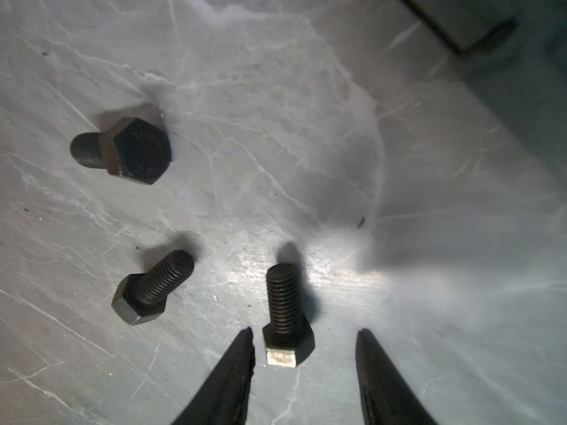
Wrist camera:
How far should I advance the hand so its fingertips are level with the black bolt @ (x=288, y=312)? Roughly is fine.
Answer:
2 centimetres
